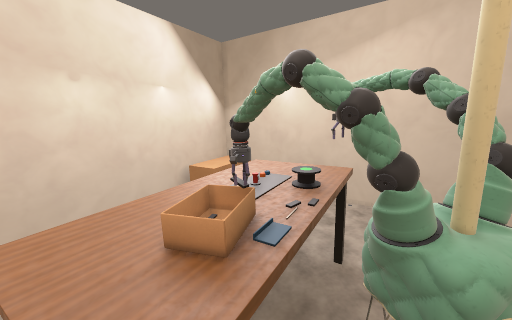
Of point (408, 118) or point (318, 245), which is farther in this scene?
point (408, 118)

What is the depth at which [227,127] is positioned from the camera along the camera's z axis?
4.243 meters

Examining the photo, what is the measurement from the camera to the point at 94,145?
241.5 cm

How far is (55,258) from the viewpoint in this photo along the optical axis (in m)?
0.743

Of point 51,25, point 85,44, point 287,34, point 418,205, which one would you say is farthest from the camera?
point 287,34

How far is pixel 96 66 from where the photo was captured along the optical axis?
2.375 metres

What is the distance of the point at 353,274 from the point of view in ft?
6.024

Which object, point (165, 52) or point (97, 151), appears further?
point (165, 52)

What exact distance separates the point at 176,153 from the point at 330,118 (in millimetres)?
2319

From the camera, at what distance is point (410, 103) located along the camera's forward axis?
107.04 inches

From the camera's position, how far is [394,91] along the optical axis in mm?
2781

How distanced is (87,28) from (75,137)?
111.7 centimetres

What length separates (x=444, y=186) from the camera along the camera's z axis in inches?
105.89

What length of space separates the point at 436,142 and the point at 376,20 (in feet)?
5.398

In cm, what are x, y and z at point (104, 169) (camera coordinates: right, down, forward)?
(-170.2, 10.7, 251.7)

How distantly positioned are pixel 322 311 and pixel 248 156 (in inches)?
50.57

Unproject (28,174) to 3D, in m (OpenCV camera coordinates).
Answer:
(-2.022, 0.129, 1.992)

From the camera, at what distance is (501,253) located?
504mm

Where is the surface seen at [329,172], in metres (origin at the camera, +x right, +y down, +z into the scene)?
(0.571, 0.097, 1.741)

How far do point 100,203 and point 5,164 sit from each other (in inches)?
33.71

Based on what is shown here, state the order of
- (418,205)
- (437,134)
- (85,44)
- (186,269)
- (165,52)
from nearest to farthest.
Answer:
1. (418,205)
2. (186,269)
3. (85,44)
4. (437,134)
5. (165,52)

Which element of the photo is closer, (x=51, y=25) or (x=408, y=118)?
(x=51, y=25)

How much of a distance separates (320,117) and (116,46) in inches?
107.19
